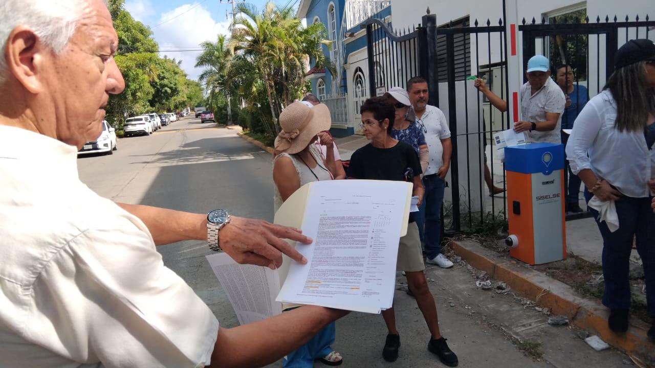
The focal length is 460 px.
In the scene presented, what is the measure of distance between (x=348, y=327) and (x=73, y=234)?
3.28 meters

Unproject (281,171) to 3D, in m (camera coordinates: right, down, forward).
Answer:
(-0.31, -0.08, 3.07)

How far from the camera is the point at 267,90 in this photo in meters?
16.4

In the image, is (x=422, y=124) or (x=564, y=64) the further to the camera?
(x=564, y=64)

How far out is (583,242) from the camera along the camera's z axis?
15.9ft

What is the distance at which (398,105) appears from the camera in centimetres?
448

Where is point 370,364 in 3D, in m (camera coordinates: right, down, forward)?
(0.30, 1.29, 3.26)

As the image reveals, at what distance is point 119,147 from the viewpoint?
2445 centimetres

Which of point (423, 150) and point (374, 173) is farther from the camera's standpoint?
point (423, 150)

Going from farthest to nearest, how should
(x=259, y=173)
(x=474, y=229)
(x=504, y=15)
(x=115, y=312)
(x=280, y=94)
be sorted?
(x=280, y=94) → (x=259, y=173) → (x=474, y=229) → (x=504, y=15) → (x=115, y=312)

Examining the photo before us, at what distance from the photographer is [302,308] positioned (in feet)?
3.88

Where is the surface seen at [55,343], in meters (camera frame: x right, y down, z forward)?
(-0.48, 0.28, 0.81)

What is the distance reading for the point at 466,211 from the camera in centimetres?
602

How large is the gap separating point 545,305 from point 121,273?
377 cm

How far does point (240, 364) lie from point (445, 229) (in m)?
4.82

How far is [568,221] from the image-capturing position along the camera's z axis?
18.7ft

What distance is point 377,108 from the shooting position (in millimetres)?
3693

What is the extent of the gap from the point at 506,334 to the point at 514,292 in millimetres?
749

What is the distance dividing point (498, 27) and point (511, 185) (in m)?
1.81

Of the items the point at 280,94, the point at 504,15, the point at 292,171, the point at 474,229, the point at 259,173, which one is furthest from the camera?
the point at 280,94

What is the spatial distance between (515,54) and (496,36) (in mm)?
6321

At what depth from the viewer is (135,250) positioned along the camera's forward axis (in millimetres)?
843

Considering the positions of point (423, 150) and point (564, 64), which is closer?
point (423, 150)
